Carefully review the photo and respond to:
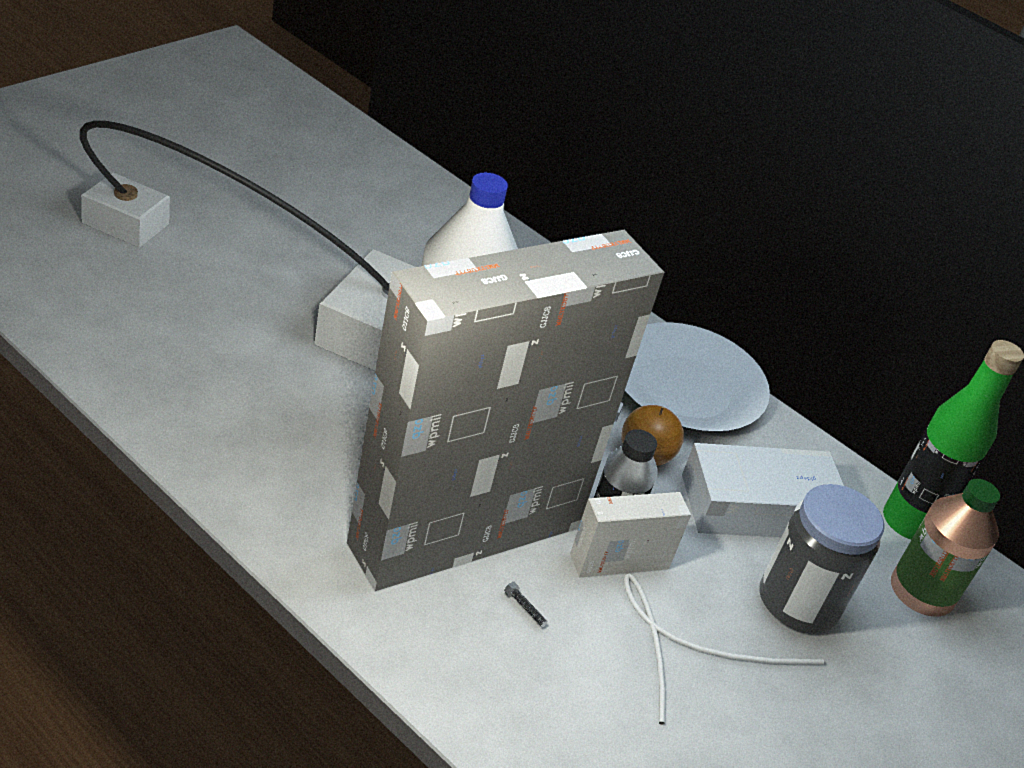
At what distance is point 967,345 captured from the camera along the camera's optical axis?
64.24 inches

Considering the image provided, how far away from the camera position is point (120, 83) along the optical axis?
169.9 cm

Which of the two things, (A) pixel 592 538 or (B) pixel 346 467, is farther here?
(B) pixel 346 467

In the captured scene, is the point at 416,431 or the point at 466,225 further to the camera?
the point at 466,225

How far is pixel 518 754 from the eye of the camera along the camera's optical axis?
42.01 inches

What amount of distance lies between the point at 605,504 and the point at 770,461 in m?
0.221

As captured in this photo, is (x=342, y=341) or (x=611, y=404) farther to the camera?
(x=342, y=341)

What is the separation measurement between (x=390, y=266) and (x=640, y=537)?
1.387 ft

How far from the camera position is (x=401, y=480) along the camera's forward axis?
107.4cm

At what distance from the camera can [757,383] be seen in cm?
145.9

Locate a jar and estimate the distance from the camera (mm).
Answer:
[821, 558], 1158 mm

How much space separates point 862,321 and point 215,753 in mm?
999

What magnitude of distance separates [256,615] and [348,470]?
2.204ft

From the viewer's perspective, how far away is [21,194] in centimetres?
148.7

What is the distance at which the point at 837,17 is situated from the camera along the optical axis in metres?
1.577

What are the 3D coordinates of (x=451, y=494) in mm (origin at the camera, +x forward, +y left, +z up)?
(1123, 51, -94)

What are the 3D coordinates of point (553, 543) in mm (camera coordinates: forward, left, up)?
(1247, -39, -150)

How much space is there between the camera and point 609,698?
1.126 meters
